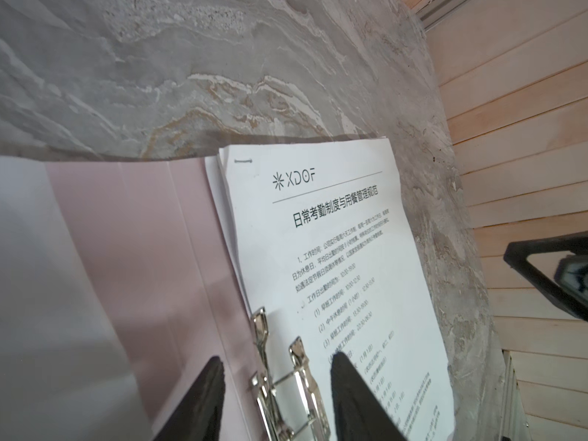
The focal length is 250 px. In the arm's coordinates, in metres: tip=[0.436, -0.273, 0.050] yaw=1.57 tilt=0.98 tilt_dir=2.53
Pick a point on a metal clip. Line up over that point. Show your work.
Metal clip: pixel (302, 376)
Spot straight below the gripper: (233, 357)
Error right in the picture ≈ 0.036 m
Error up in the picture ≈ -0.012 m
Picture right, in the arm's axes = (cos(yaw), sin(yaw)) = (cos(1.57), sin(1.57)) = (0.001, 1.000)
Picture up, in the arm's axes = (-sin(yaw), cos(yaw)) = (-1.000, 0.001)
Move = error right · picture right + error up · picture up = 0.036 · (0.001, 1.000) + (-0.012) · (-1.000, 0.001) = (0.012, 0.036) m
Goal = tip + move = (0.436, -0.273) + (0.012, 0.036) = (0.448, -0.237) m
Length of the move = √(0.012² + 0.036²) = 0.038 m
Lined up to begin with (within 0.02 m)? 0.038 ≥ 0.02, so no
